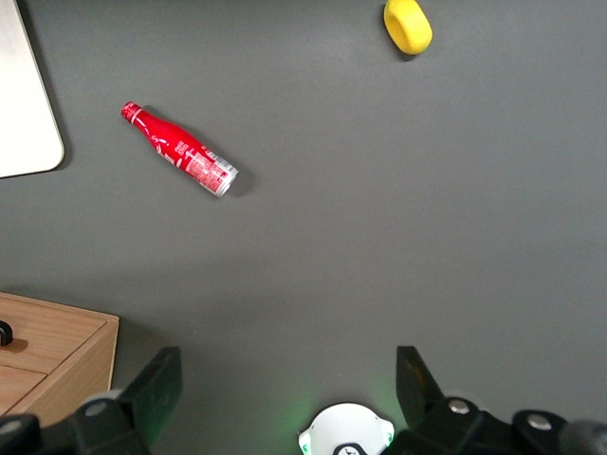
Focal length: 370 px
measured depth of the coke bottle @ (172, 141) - 53.8 centimetres
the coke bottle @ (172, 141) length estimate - 19.7 centimetres
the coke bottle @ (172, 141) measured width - 5.1 centimetres
